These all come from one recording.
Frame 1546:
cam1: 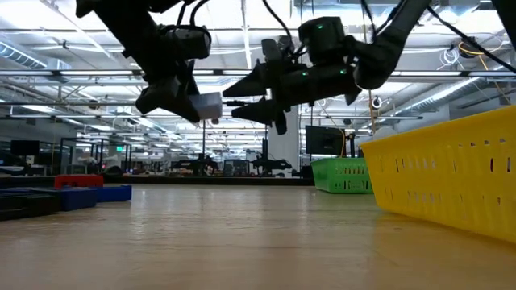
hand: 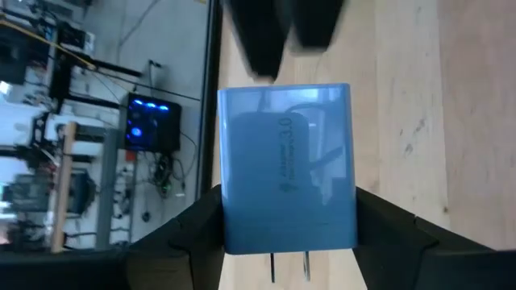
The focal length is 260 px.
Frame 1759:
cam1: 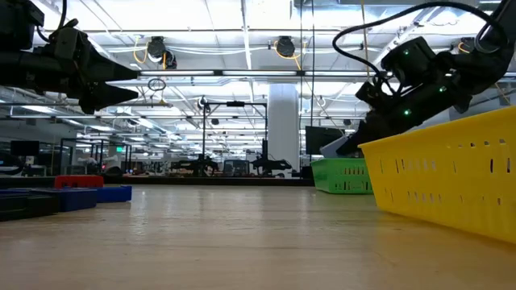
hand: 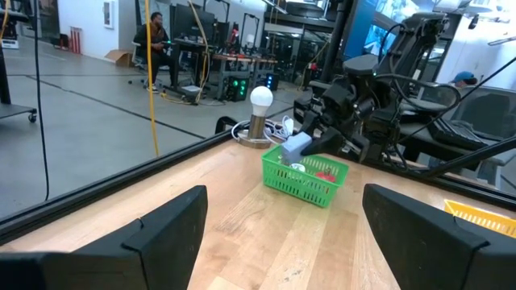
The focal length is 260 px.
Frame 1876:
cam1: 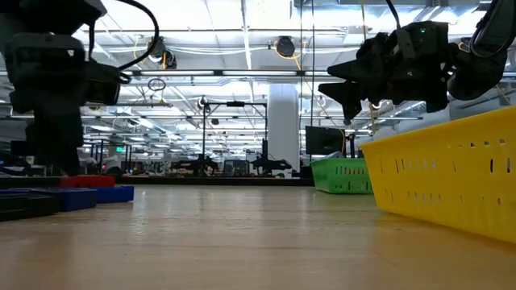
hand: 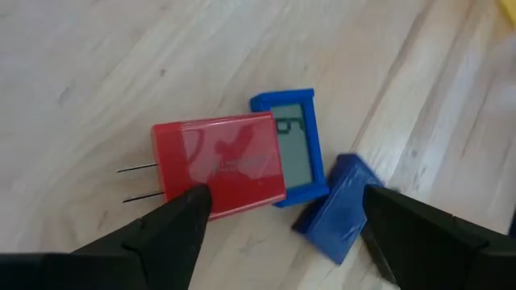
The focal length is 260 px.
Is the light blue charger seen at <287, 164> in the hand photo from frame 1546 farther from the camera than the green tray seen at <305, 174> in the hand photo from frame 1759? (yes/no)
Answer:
No
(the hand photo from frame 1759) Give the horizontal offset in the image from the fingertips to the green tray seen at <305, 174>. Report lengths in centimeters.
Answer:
6.7 to the right
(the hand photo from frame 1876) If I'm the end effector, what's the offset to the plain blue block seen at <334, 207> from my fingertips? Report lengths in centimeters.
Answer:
3.3 to the right, 2.9 down, 3.4 forward
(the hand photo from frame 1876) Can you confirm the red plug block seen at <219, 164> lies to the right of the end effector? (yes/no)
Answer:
No
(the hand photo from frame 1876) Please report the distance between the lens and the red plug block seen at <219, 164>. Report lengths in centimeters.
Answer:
10.2
